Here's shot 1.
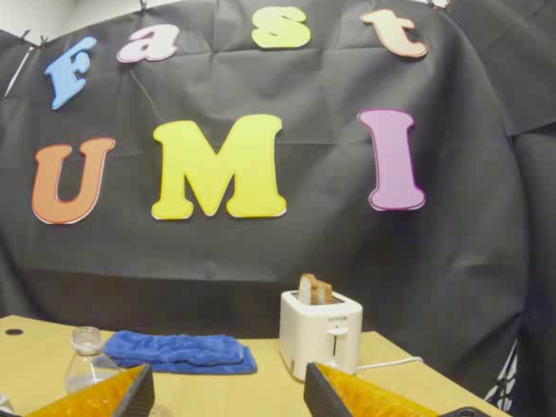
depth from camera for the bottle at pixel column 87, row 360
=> From the lens, the bottle at pixel column 87, row 360 is about 19.4 cm away.
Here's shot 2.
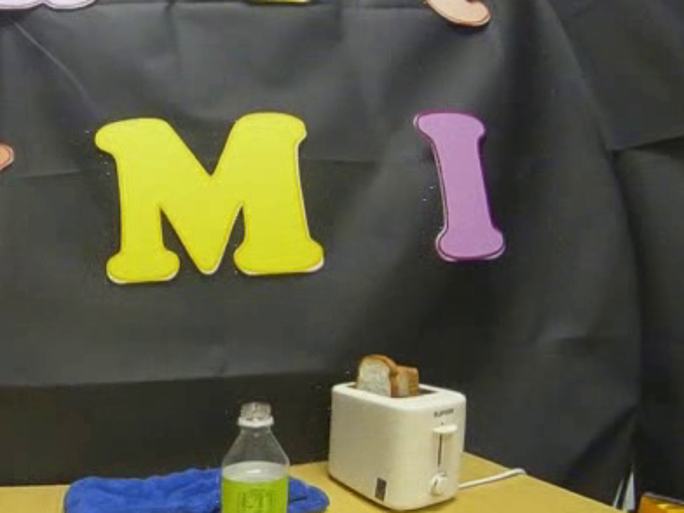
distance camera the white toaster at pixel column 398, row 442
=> The white toaster at pixel column 398, row 442 appears at a camera distance of 64.2 cm.
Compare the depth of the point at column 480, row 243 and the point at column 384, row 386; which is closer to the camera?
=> In the comparison between the point at column 480, row 243 and the point at column 384, row 386, the closer to the camera is the point at column 384, row 386.
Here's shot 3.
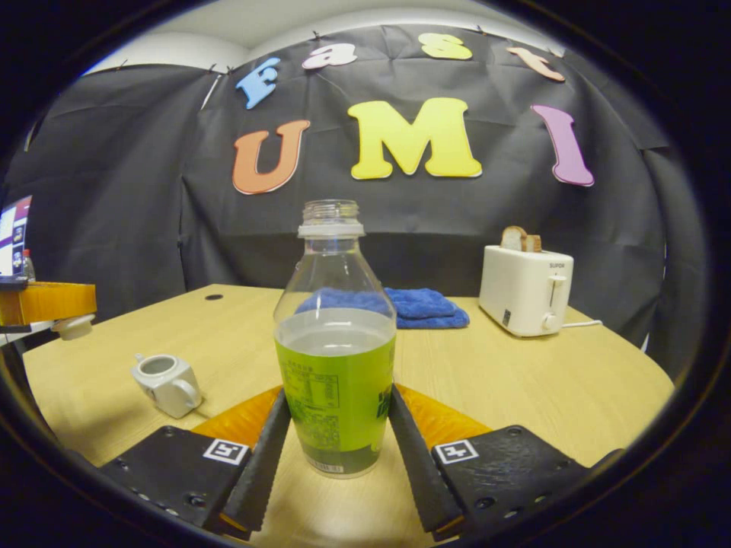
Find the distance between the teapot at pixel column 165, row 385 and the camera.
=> The distance between the lens and the teapot at pixel column 165, row 385 is 13.8 cm.
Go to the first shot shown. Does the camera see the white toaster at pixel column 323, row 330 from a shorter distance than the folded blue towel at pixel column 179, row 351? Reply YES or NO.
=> YES
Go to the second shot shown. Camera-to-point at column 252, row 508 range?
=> The estimated depth of the point at column 252, row 508 from the camera is 39.7 cm.
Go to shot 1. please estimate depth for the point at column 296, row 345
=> The distance from the camera to the point at column 296, row 345 is 47.8 cm.
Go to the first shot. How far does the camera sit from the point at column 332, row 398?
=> The distance from the camera to the point at column 332, row 398 is 9.6 cm.
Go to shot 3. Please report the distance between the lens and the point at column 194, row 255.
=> The distance between the lens and the point at column 194, row 255 is 84.7 cm.
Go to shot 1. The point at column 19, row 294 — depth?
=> Seen from the camera, the point at column 19, row 294 lies at a depth of 70.3 cm.
